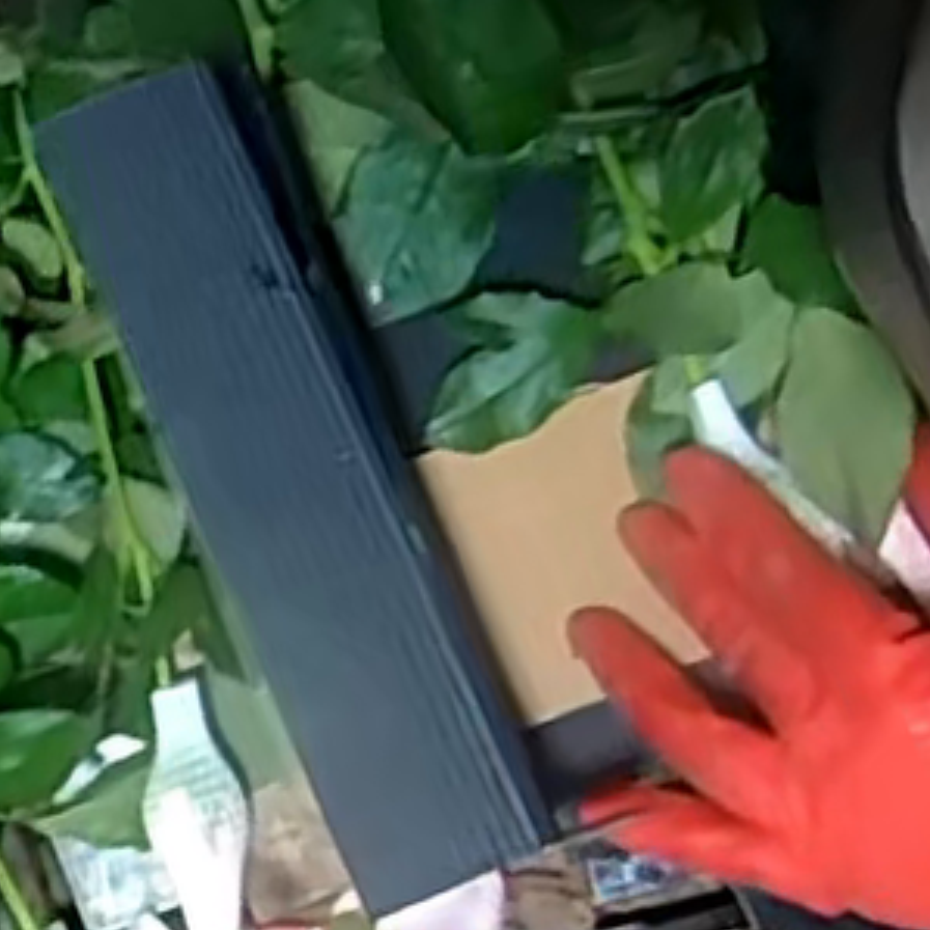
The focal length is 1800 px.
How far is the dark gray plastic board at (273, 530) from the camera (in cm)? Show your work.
Endpoints: (134, 78), (465, 877)
True size ≈ 21.0 cm
Apparent size = √((465 - 134)² + (877 - 78)²) = 865 px
Distance = focal length · true size / apparent size = 1800 · 21.0 / 865 = 43.7 cm
